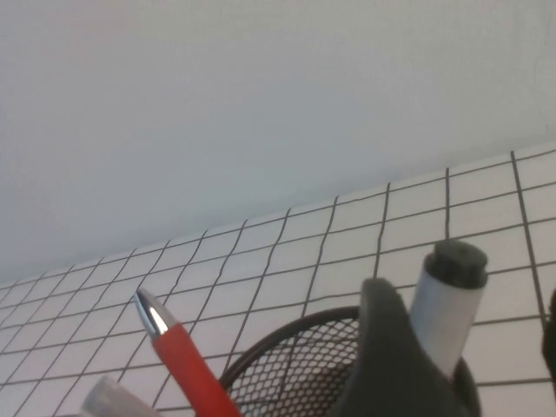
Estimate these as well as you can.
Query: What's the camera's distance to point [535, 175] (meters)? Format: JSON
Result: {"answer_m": 0.375}
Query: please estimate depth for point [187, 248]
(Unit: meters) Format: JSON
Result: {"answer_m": 0.530}
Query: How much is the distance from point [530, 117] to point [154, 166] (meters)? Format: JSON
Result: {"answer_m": 0.330}
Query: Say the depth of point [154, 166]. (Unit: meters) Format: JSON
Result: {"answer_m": 0.512}
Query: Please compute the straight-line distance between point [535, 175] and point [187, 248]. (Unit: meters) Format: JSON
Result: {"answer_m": 0.319}
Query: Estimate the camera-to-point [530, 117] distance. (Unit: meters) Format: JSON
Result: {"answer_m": 0.395}
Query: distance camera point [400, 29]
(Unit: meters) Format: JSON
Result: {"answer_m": 0.380}
